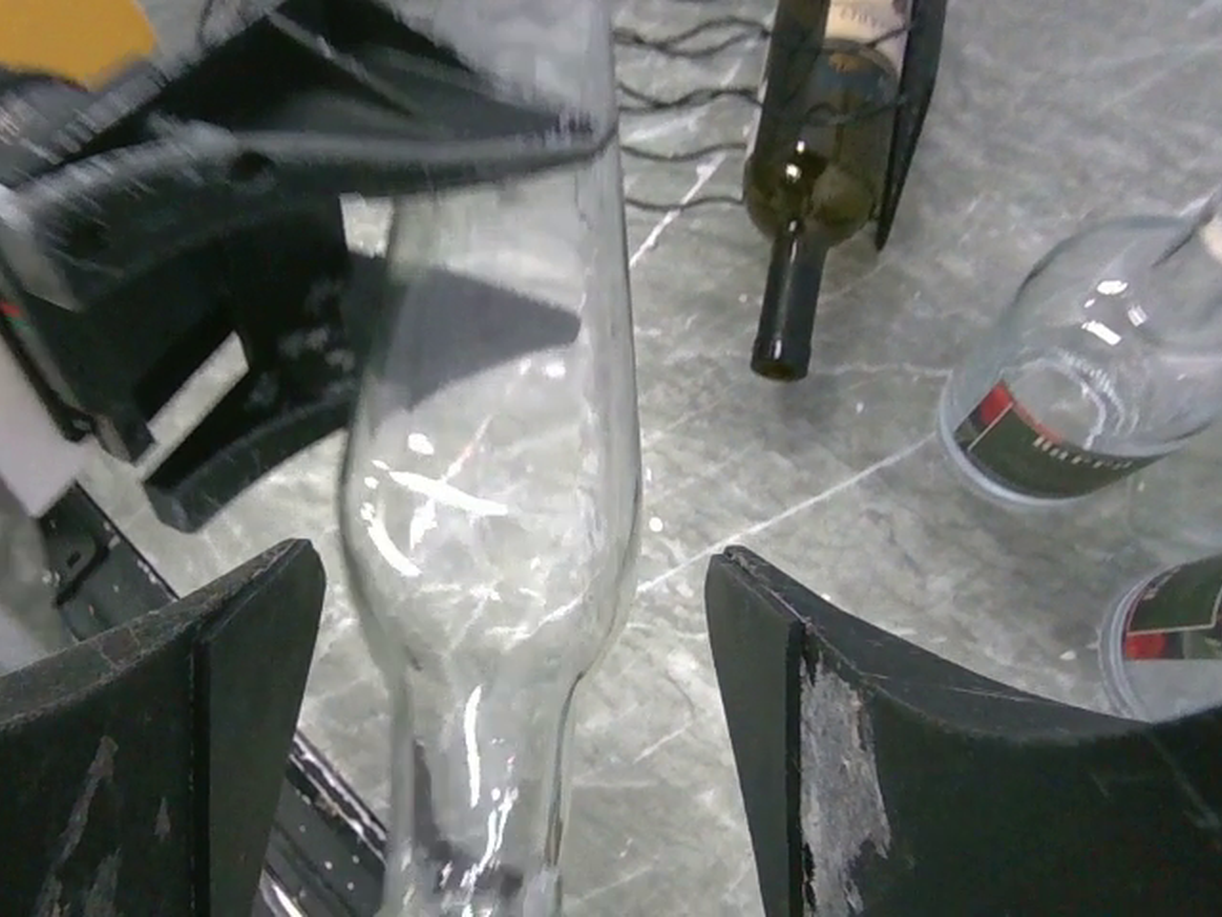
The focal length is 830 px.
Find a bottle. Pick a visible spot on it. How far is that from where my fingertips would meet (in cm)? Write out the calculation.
Where the fingertips would meet: at (513, 559), depth ≈ 14.9 cm
Bottle: at (1135, 342), depth ≈ 30.0 cm
Forward = object depth - fingertip depth = 30.0 - 14.9 = 15.1 cm
Right of the fingertips ≈ 22.1 cm
Down from the fingertips ≈ -5.9 cm
Total distance = √(forward² + right² + down²) = √(15.1² + 22.1² + (-5.9)²) = 27.4 cm
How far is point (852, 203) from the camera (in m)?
0.430
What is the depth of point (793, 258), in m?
0.430
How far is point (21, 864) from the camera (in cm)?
6.5
